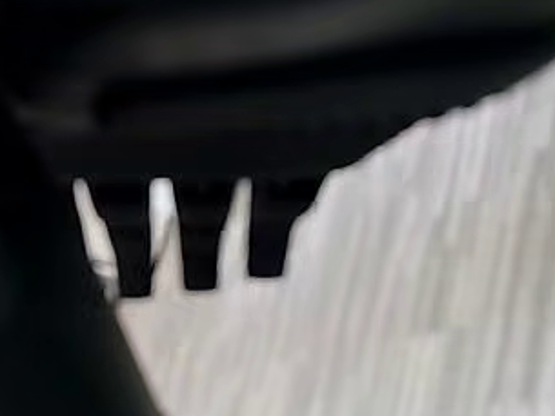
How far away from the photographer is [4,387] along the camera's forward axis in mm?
58

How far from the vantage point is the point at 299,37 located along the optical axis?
0.182 ft

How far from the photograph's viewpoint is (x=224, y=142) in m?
0.071

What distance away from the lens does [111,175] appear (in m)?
0.079

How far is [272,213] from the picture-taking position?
176mm

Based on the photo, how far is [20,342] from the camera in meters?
0.059

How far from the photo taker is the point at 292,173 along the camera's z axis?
8.7cm

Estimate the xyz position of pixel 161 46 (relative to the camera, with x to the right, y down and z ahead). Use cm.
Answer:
(-1.1, -1.5, 5.3)

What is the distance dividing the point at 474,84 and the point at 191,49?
1.14 inches

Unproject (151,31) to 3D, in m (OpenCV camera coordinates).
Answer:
(-0.012, -0.016, 0.052)

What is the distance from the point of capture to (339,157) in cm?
8.4

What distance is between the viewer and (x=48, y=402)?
0.062m

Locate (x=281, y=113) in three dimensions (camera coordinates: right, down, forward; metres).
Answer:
(0.000, -0.010, 0.064)
